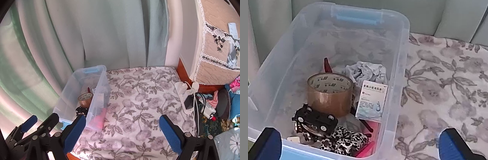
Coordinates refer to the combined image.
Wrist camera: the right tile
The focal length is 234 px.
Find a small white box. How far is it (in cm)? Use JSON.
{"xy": [372, 100], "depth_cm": 41.2}
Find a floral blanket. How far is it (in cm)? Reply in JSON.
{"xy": [459, 111], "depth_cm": 46.7}
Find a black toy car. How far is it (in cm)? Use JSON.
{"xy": [315, 122], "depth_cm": 38.3}
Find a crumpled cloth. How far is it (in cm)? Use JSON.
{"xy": [365, 70], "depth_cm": 46.0}
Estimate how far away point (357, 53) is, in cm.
58.6
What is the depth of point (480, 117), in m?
0.455
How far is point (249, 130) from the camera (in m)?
0.261
